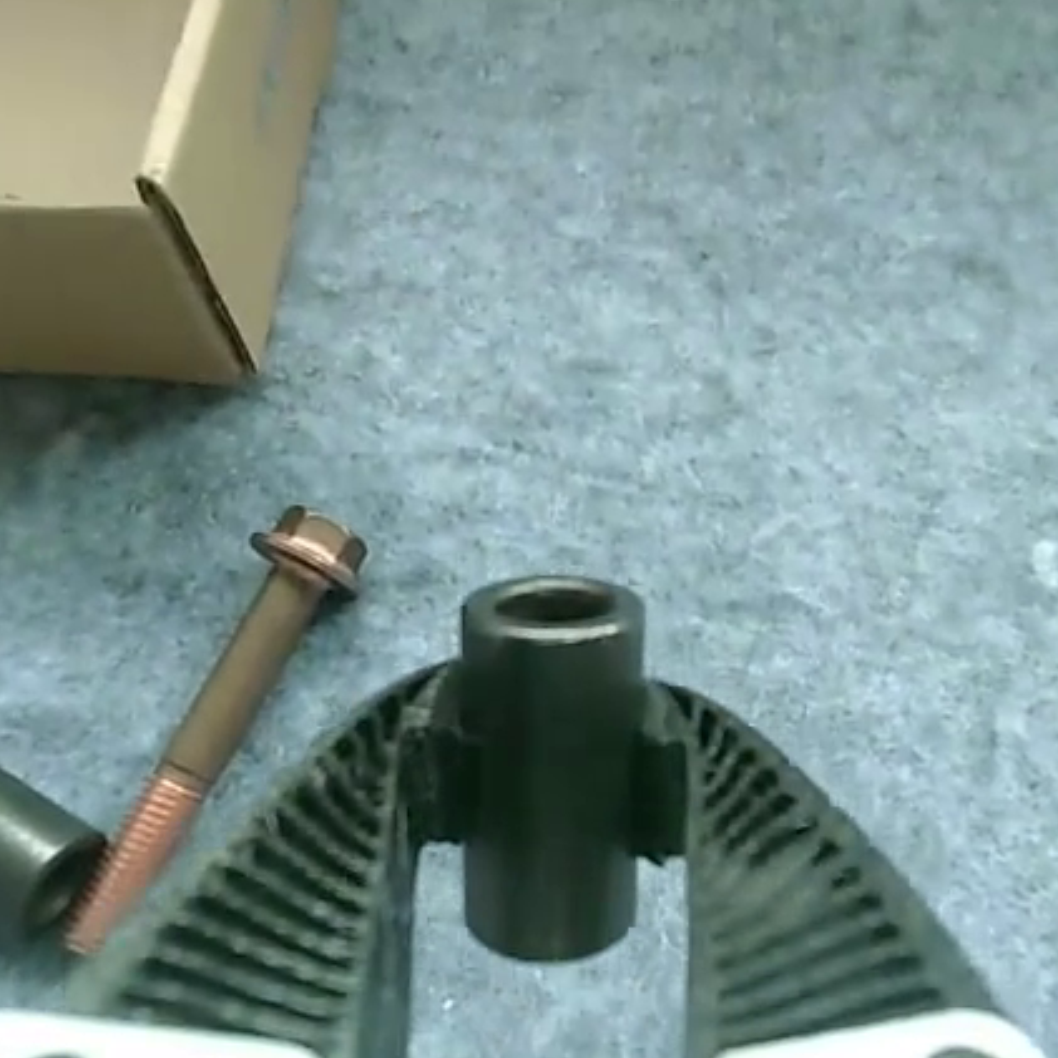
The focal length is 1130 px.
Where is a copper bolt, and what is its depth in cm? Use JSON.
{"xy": [312, 554], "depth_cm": 18.5}
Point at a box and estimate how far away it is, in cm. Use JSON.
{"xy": [54, 84], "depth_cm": 24.7}
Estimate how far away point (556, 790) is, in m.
0.11
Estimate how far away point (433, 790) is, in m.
0.11
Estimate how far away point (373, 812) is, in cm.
9.8
